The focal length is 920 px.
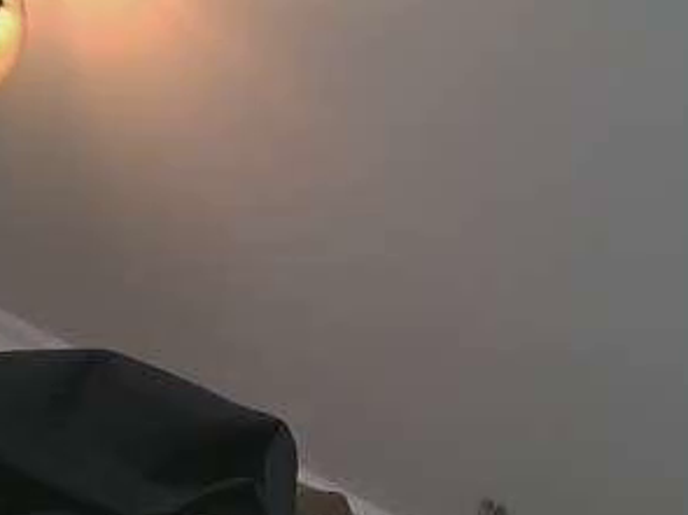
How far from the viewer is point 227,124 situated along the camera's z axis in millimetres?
2047

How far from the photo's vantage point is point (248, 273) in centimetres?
235.3

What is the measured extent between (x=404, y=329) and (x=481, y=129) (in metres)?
0.618

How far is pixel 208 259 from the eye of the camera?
94.14 inches

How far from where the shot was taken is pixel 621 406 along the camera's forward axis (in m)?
1.991

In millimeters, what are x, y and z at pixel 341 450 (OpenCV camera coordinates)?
(-11, 561, 2640)

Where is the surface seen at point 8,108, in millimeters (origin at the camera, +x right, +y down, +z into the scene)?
(-917, -409, 2421)

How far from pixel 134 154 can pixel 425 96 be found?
86.0cm

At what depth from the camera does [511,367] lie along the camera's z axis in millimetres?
2081

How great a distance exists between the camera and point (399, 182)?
6.252 ft

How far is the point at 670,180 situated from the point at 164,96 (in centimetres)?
109.6

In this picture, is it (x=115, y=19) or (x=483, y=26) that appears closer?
(x=483, y=26)

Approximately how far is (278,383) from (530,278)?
950 millimetres

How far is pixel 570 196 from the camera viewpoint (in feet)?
5.682

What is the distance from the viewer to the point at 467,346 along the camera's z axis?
2.112 metres

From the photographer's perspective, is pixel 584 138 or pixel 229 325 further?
pixel 229 325

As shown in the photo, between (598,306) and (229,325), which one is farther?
(229,325)

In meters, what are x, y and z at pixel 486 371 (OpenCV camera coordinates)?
(0.318, 0.263, 2.131)

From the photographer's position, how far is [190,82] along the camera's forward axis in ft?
6.647

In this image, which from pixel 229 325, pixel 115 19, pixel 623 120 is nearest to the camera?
pixel 623 120

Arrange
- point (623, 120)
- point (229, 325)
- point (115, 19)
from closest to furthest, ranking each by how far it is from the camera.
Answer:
1. point (623, 120)
2. point (115, 19)
3. point (229, 325)

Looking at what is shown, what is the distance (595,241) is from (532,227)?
0.118 metres

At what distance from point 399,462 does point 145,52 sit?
4.221ft
